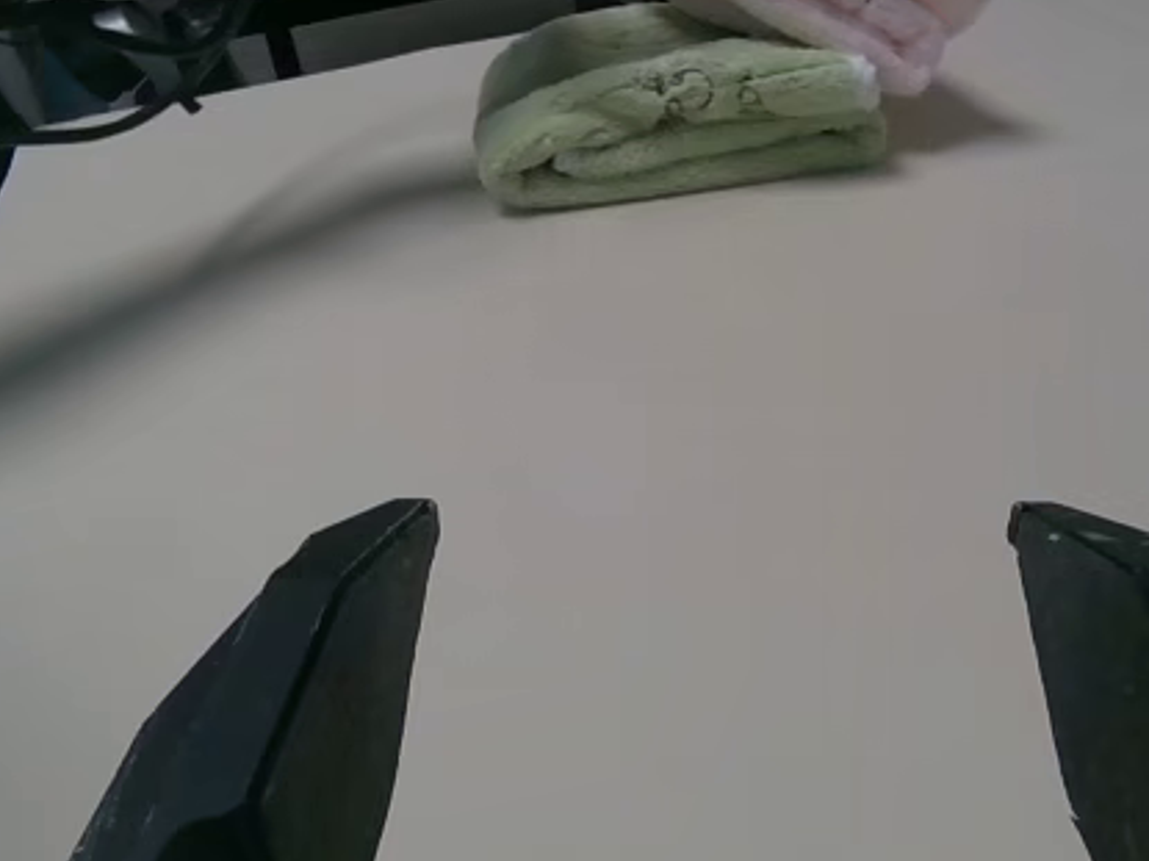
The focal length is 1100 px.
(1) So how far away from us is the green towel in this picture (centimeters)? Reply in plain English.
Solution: Maybe 44.9 cm.
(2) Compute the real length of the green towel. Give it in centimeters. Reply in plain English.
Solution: I make the green towel about 16.5 cm.
